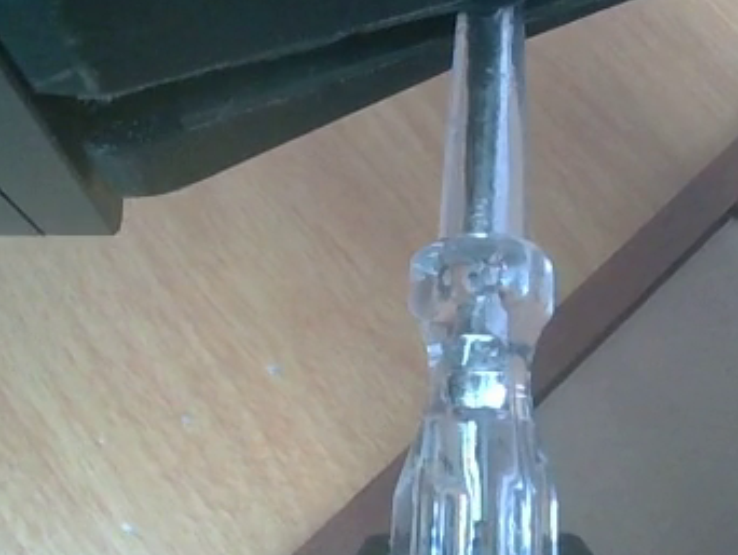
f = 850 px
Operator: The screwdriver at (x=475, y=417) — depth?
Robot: 82 mm
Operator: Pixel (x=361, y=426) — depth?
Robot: 262 mm
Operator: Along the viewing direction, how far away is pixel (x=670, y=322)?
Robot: 263 mm
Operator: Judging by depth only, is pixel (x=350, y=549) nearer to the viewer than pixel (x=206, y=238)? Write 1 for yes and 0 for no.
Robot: 1
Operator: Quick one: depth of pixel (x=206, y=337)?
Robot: 273 mm
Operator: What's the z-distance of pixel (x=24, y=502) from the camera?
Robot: 258 mm
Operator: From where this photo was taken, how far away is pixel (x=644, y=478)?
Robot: 247 mm
